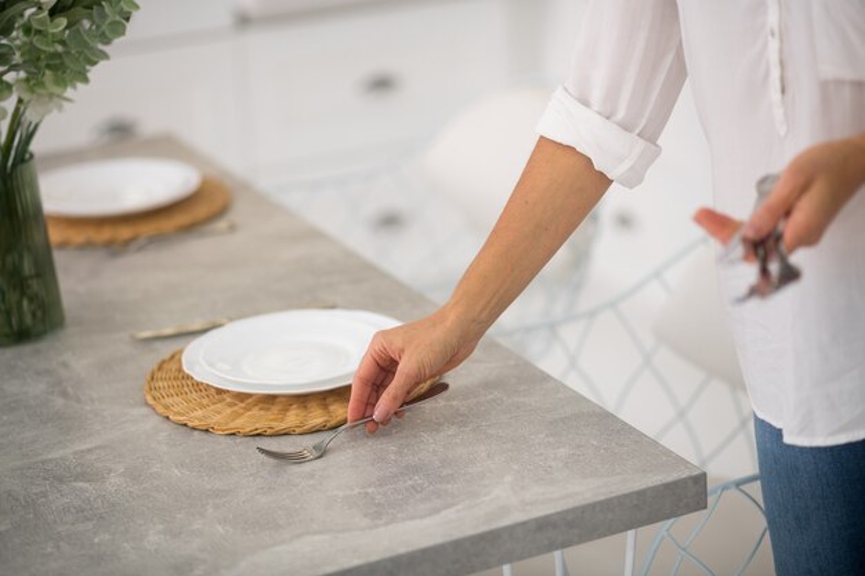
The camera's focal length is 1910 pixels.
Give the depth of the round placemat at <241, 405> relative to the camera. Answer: 2.15 meters
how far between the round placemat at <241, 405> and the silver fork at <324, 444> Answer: 0.16 meters
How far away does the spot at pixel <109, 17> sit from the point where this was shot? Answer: 2.22 meters
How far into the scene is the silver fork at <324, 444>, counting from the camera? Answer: 2.04 meters
